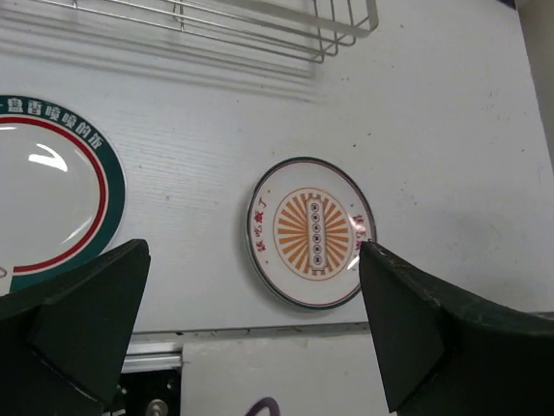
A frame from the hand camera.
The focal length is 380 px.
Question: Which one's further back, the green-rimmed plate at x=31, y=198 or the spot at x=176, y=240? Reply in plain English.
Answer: The more distant is the spot at x=176, y=240.

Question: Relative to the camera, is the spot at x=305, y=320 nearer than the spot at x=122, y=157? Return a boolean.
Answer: false

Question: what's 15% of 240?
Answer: 36

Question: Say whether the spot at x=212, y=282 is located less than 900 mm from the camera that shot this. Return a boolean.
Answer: true

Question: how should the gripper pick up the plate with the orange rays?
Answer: Grip it gently by the rim and keep it level, since it could chip or break if dropped.

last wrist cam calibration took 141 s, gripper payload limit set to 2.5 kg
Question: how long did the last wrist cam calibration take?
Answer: 141 s

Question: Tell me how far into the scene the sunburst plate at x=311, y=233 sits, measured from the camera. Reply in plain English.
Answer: The camera is 468 mm from the sunburst plate at x=311, y=233.

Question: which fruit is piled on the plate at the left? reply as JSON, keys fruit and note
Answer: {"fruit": null, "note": "no fruit on the left plate, it's empty"}

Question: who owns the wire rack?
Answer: Can't tell who owns it from a photo.

